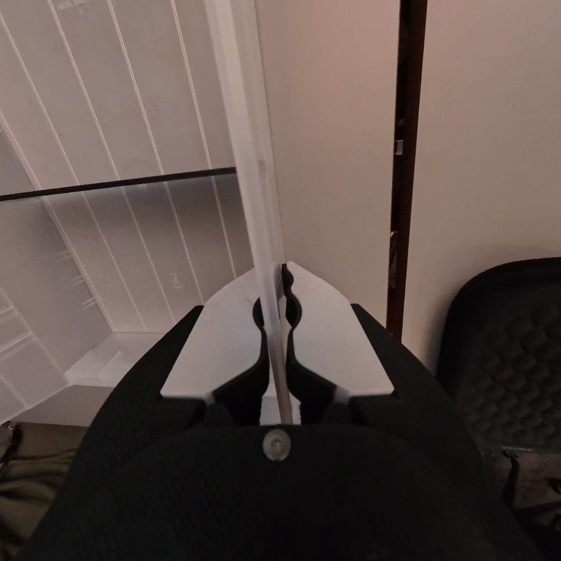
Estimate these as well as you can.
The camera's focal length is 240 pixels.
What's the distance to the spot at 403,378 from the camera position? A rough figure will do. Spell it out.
Three inches
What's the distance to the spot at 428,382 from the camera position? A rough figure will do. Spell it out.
Three inches
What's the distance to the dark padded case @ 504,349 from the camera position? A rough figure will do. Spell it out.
Seven inches
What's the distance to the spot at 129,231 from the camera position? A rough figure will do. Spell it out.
Seven inches
